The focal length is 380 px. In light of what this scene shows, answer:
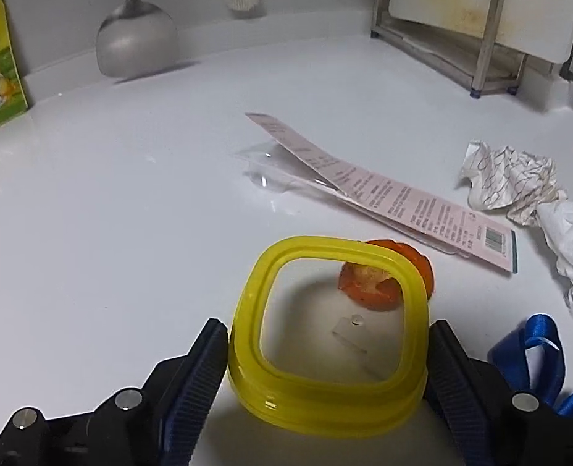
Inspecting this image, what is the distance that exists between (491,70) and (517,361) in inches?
13.97

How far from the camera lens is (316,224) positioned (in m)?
0.228

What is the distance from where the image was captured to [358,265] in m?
0.173

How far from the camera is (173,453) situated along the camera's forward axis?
0.068 metres

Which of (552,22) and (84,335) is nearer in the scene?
(84,335)

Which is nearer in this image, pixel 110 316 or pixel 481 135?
pixel 110 316

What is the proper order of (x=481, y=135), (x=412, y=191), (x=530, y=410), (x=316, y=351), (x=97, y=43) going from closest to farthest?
(x=530, y=410)
(x=316, y=351)
(x=412, y=191)
(x=481, y=135)
(x=97, y=43)

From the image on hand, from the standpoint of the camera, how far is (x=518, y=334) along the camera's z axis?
0.503 feet

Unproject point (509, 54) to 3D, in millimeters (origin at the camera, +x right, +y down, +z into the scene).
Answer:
(257, -213, 353)

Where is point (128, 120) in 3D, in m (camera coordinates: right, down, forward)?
(-0.153, -0.105, 0.329)

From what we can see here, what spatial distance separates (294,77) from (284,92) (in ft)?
0.134

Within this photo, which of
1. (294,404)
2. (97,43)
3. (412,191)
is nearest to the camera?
(294,404)

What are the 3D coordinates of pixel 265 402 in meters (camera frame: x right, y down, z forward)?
(-0.007, 0.051, 0.106)

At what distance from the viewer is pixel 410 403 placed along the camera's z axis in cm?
10.4

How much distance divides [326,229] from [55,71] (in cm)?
39.8

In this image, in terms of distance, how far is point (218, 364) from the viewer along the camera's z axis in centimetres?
10.5

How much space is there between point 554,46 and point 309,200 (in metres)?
0.279

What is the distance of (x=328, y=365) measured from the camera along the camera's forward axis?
0.164 m

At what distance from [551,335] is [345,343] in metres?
0.103

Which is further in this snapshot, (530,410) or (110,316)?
(110,316)

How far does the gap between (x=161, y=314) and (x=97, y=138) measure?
0.211 m

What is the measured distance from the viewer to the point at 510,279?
193mm

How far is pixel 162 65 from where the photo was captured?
39.8 cm
